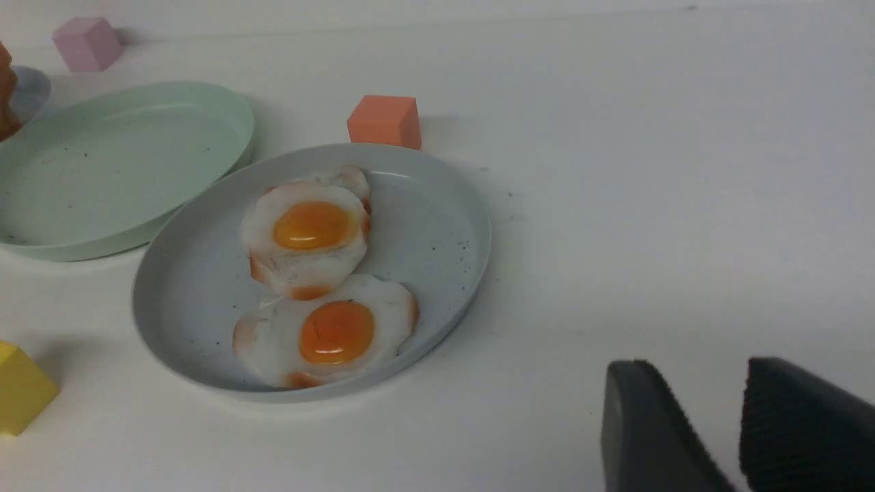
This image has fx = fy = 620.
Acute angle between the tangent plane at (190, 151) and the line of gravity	90 deg
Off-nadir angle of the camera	48 deg
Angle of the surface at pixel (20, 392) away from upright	1 deg
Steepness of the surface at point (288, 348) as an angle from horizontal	5 deg
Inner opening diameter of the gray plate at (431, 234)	17.9 centimetres
